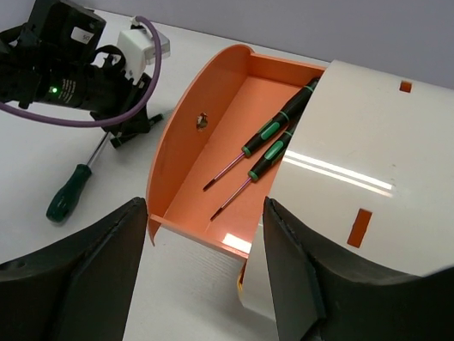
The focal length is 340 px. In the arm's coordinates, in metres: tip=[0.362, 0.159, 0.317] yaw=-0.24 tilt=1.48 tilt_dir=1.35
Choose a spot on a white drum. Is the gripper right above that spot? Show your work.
White drum: at (372, 148)
Spot straight below the gripper: (237, 282)
Gap right in the image ≈ 0.093 m
Gap up in the image ≈ 0.054 m
Image right, in the arm's axes = (cos(yaw), sin(yaw)) = (cos(-0.24), sin(-0.24)) = (0.971, -0.238)
Image up, in the arm's axes = (-sin(yaw), cos(yaw)) = (0.238, 0.971)
Move = gap right × image right + gap up × image up = 0.093 × (0.971, -0.238) + 0.054 × (0.238, 0.971) = (0.103, 0.030) m
Target = tip + move = (0.362, 0.159) + (0.103, 0.030) = (0.465, 0.189) m
Distance to move = √(0.103² + 0.030²) = 0.107 m
Lined up (within 0.02 m)? 0.107 ≥ 0.02, so no
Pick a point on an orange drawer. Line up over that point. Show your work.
Orange drawer: at (193, 151)
Spot straight below the gripper: (237, 282)
Gap right in the image ≈ -0.035 m
Gap up in the image ≈ 0.110 m
Image right, in the arm's axes = (cos(yaw), sin(yaw)) = (cos(-0.24), sin(-0.24)) = (0.971, -0.238)
Image up, in the arm's axes = (-sin(yaw), cos(yaw)) = (0.238, 0.971)
Move = gap right × image right + gap up × image up = -0.035 × (0.971, -0.238) + 0.110 × (0.238, 0.971) = (-0.008, 0.115) m
Target = tip + move = (0.362, 0.159) + (-0.008, 0.115) = (0.354, 0.274) m
Distance to move = √((-0.008)² + 0.115²) = 0.115 m
Lined up already (within 0.02 m)? 0.115 ≥ 0.02, so no
